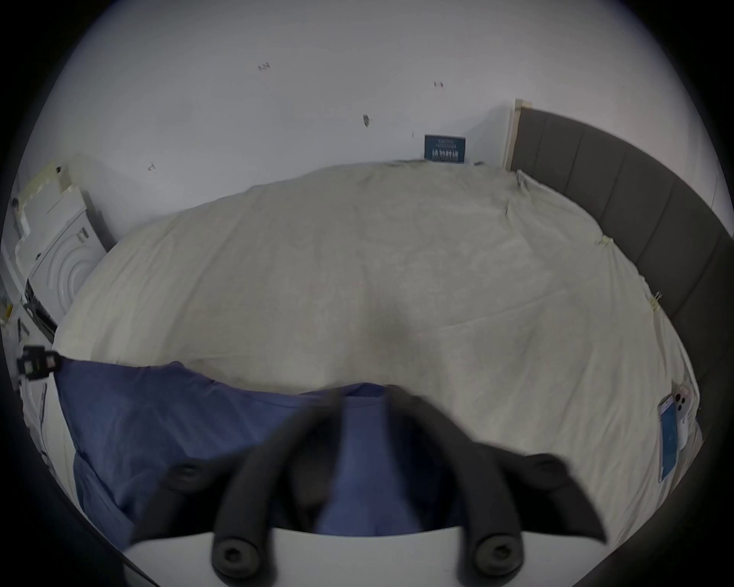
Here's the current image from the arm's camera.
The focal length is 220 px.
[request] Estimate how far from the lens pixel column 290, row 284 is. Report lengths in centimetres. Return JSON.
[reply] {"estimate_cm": 29.3}
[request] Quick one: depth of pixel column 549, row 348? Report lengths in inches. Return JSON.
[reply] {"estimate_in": 7.6}
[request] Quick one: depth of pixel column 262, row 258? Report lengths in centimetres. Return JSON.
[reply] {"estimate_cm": 34.2}
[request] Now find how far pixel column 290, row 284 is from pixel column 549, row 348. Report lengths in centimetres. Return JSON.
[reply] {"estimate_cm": 34.9}
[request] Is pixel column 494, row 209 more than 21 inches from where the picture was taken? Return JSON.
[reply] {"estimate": false}
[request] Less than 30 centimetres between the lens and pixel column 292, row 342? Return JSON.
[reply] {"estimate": true}
